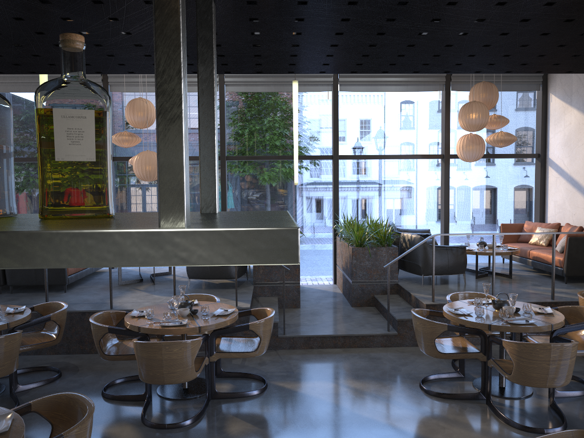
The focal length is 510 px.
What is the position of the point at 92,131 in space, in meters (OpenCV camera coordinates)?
(-0.29, -0.13, 0.73)

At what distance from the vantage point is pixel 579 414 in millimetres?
4377

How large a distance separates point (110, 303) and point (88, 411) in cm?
345

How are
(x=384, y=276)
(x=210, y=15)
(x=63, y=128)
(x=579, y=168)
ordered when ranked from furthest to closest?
1. (x=579, y=168)
2. (x=384, y=276)
3. (x=210, y=15)
4. (x=63, y=128)

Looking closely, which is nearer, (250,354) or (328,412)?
(328,412)

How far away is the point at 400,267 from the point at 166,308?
4.01m

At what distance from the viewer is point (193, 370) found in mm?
4215

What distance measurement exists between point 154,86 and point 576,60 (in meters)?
8.66

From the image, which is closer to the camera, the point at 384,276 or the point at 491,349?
the point at 491,349

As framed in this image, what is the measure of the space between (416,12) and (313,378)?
4.79m

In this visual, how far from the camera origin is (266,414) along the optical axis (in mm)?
4437

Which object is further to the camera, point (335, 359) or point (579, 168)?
point (579, 168)

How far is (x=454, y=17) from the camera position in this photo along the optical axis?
0.96m

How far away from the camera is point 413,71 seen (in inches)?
55.7

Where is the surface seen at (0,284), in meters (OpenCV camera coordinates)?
(-4.06, 0.91, 7.04)

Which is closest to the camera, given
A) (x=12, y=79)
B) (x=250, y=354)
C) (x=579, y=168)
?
(x=250, y=354)

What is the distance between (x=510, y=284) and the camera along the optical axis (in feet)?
24.3

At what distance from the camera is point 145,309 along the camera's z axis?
4.80m

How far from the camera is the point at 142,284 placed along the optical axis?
25.2 feet

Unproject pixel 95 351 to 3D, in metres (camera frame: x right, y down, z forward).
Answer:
(-2.37, 1.60, 6.11)

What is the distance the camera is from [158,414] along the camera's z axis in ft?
14.6

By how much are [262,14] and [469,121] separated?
752 cm

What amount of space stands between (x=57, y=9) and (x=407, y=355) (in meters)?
5.70
